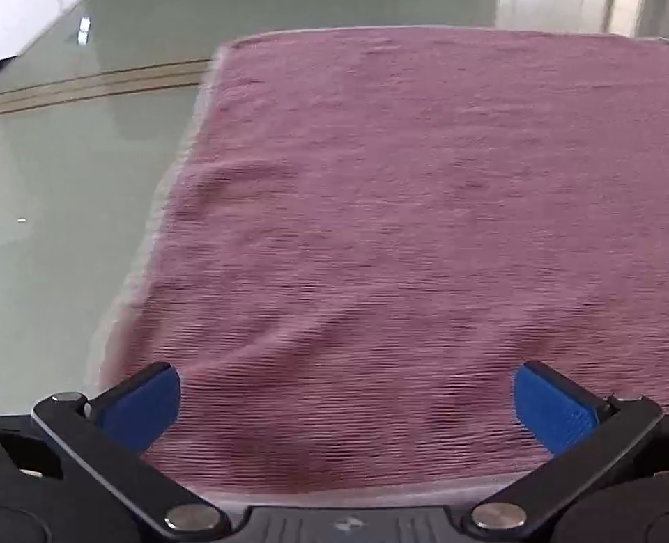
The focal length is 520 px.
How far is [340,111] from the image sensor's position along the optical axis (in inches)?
11.21

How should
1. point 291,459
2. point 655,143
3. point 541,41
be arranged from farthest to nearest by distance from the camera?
point 541,41, point 655,143, point 291,459

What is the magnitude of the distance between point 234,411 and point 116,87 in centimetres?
28.1

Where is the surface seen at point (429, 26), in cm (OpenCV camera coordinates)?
(7.3, -18.7, 36.3)

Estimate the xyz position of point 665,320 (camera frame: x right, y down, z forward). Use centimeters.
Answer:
(13.4, 2.2, 18.0)

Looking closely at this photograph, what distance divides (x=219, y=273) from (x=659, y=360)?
0.176 metres

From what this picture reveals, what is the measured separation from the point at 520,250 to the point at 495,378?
0.064 meters

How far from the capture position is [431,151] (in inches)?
10.14

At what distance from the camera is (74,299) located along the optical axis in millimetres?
202

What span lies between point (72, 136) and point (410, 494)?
287mm

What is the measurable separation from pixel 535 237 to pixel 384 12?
29.3cm

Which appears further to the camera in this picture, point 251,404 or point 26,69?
point 26,69

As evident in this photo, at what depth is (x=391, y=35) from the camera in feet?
1.167

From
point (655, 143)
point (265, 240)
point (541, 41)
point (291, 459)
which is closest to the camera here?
point (291, 459)

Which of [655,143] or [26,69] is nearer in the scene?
[655,143]

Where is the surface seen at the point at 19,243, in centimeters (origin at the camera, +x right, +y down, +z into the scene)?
(-15.9, -1.2, 22.8)

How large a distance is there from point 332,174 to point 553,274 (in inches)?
4.47

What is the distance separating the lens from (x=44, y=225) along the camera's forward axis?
23.7 centimetres

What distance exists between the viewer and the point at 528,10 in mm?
424

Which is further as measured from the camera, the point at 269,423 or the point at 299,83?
the point at 299,83

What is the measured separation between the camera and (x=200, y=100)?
31.2cm

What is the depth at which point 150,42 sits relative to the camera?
0.397m

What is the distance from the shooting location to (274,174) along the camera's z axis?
248mm
